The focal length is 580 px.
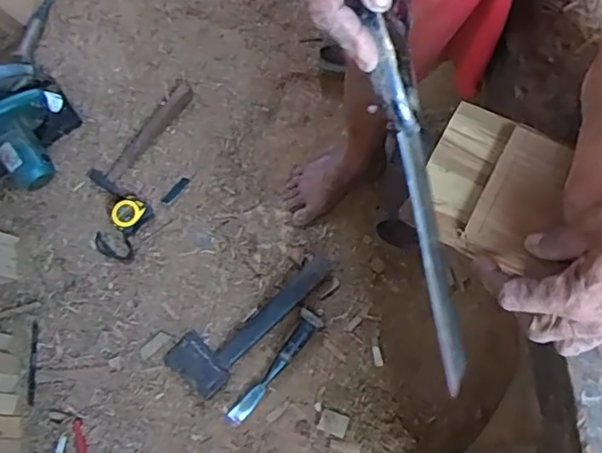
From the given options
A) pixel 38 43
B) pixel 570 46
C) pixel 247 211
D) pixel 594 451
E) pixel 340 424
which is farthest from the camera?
pixel 38 43

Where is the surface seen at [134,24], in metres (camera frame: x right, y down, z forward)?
(-0.374, -0.454, 1.310)

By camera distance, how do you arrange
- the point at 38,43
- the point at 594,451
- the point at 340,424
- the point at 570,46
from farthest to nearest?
the point at 38,43 > the point at 340,424 > the point at 570,46 > the point at 594,451

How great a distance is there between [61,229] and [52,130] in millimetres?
217

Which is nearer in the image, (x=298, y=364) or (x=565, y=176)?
(x=565, y=176)

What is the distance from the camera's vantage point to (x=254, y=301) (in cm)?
109.7

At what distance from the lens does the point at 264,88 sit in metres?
1.28

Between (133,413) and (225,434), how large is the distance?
165 mm

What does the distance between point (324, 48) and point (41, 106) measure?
1.943 ft

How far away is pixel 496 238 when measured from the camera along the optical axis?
440 millimetres

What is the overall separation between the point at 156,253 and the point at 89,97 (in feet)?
1.32

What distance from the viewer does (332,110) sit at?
4.109ft

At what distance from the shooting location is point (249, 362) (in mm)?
1062

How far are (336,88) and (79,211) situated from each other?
59.1cm

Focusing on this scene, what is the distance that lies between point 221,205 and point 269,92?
0.944 feet

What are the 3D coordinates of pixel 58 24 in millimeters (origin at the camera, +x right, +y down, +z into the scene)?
(-557, -463, 1336)

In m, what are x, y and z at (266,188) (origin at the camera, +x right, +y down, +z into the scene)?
(-0.070, -0.077, 1.192)

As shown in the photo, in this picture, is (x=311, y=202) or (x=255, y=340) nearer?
(x=255, y=340)

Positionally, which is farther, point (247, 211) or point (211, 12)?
point (211, 12)

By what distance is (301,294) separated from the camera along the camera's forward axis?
1.08 metres

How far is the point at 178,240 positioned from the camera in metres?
1.13

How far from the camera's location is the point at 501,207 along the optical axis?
1.468ft

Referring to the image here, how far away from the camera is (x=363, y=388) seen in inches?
40.36
